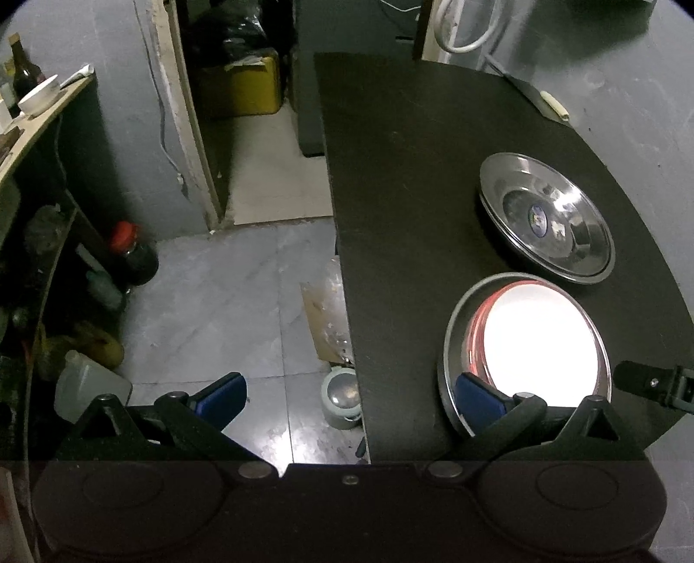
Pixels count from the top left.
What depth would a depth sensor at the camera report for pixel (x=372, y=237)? It's 26.2cm away.
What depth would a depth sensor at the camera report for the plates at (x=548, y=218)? It's 29.0cm away.
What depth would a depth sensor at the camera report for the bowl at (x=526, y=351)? It's 15.8cm away.
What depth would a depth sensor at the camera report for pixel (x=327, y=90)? It's 39.3cm away.
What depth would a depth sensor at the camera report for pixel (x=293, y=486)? It's 5.3cm away.
